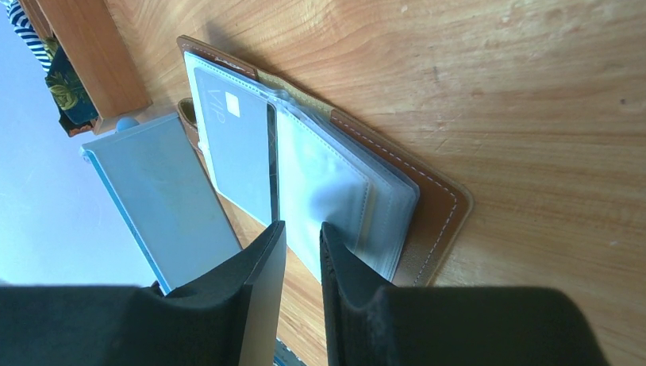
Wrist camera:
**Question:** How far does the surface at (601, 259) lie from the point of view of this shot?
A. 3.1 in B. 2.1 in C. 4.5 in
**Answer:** A. 3.1 in

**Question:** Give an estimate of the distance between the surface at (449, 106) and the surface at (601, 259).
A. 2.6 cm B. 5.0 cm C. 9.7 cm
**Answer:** B. 5.0 cm

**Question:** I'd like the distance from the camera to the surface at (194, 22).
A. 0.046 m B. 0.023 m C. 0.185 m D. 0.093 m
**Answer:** C. 0.185 m

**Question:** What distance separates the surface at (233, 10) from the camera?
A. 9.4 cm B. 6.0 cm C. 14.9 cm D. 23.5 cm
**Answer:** C. 14.9 cm

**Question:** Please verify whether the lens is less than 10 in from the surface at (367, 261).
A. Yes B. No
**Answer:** A. Yes

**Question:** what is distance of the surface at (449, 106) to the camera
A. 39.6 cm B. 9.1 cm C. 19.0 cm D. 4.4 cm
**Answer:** B. 9.1 cm

